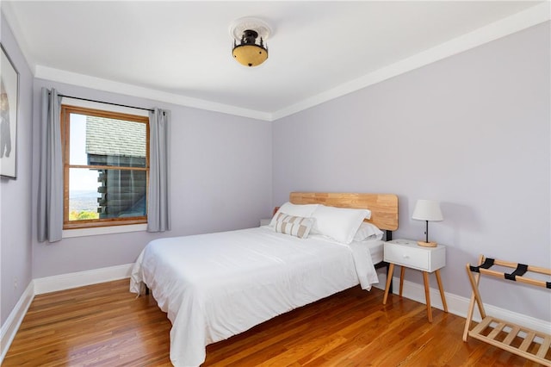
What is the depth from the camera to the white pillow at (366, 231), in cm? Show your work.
Edges: (355, 235), (383, 233)
Physical size across the line of sight ≈ 31.7 cm
Size in pixels = √((383 − 355)² + (235 − 233)²) = 28 px
Focal length ≈ 260 px
Distance from the camera = focal length × physical size / size in pixels = 260 × 31.7 / 28 = 294.4 cm
